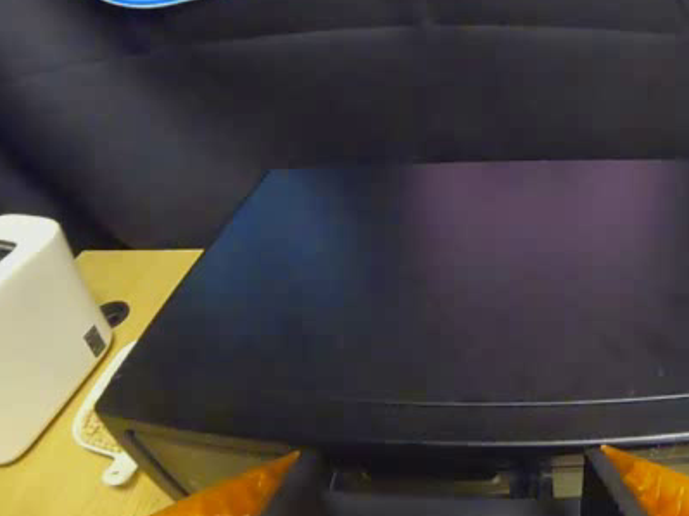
In terms of distance to the camera, between the point at (44, 283) and the toaster oven located at (513, 313) the larger belongs to the point at (44, 283).
In camera coordinates, the point at (209, 383) has a depth of 214 mm.
The depth of the point at (289, 18) is 615 mm.
Of the point at (306, 399) and the point at (123, 135), the lower depth value goes to the point at (306, 399).
